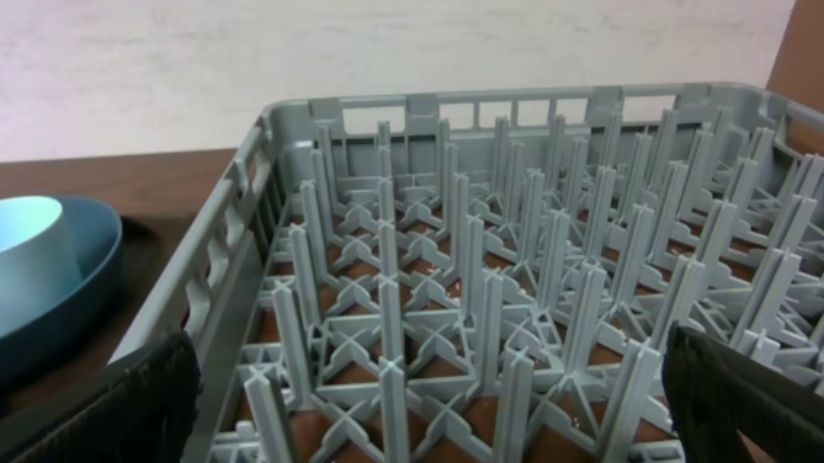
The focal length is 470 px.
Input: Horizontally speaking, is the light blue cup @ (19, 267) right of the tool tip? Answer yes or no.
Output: no
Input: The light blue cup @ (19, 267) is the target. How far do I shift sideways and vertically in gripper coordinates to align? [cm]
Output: left: 23.7cm / down: 8.0cm
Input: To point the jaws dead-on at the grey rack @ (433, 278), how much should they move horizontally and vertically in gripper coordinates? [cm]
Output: right: 0.7cm / down: 12.6cm
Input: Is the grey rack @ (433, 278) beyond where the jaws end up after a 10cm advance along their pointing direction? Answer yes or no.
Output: yes
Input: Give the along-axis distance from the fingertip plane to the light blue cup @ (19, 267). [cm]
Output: approximately 16.0cm
